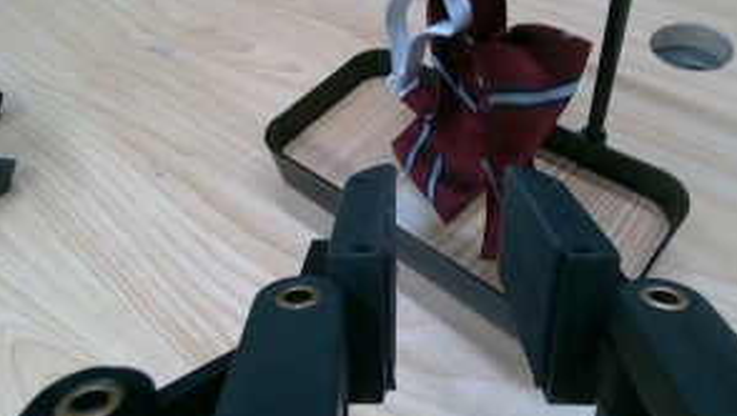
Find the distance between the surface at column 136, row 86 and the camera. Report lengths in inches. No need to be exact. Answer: about 15 in
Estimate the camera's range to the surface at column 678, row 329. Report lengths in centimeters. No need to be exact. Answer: about 6 cm
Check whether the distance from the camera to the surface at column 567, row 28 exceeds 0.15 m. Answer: yep
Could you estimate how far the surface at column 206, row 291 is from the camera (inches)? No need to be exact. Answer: about 11 in
